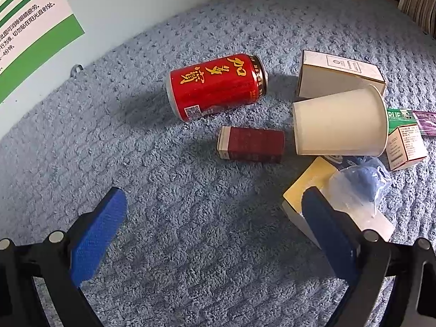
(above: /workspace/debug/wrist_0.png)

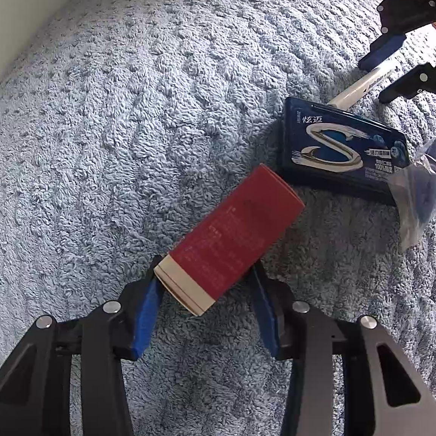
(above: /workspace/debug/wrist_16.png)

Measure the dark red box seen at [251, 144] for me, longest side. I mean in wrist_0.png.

7.0 cm

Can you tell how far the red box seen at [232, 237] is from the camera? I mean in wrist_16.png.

9.5 cm

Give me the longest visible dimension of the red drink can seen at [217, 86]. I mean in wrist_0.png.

11.3 cm

